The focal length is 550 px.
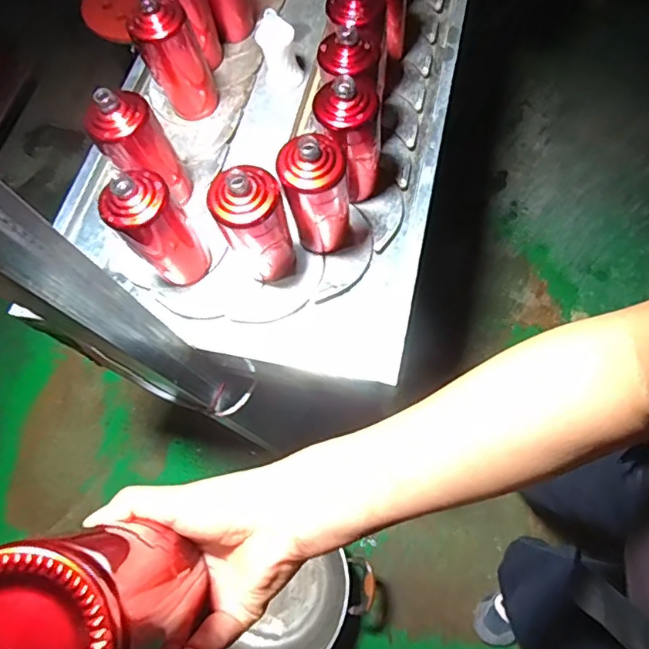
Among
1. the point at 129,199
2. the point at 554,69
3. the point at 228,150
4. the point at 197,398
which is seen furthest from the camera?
the point at 554,69

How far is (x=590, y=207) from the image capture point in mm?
1564

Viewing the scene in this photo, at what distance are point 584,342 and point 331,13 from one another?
63.9 centimetres

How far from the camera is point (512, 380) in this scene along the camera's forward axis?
319 millimetres

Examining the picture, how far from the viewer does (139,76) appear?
96.5 cm

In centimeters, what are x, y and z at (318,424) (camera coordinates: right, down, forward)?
(-0.9, 16.6, 93.0)

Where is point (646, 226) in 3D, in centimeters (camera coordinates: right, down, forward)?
(96.7, -29.4, 157.3)

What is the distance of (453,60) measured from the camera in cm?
88.2

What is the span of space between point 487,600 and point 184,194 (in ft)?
3.45

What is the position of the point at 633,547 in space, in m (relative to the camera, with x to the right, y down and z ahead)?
(0.239, 0.172, 0.415)

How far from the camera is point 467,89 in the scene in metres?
1.76

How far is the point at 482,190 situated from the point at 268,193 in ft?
3.70

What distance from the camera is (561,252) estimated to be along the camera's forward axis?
1.53m

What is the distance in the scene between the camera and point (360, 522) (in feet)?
1.06

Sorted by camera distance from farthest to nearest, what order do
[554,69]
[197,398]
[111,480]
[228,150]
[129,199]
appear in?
[554,69] → [111,480] → [228,150] → [197,398] → [129,199]

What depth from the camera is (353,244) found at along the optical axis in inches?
31.84

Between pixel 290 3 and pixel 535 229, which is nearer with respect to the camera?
pixel 290 3

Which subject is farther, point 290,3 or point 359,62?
point 290,3

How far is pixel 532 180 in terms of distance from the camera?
1.60m

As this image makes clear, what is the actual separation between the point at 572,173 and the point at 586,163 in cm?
5.0

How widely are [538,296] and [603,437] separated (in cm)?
127.7

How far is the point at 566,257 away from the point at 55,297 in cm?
141.4

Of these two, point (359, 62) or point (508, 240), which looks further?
point (508, 240)
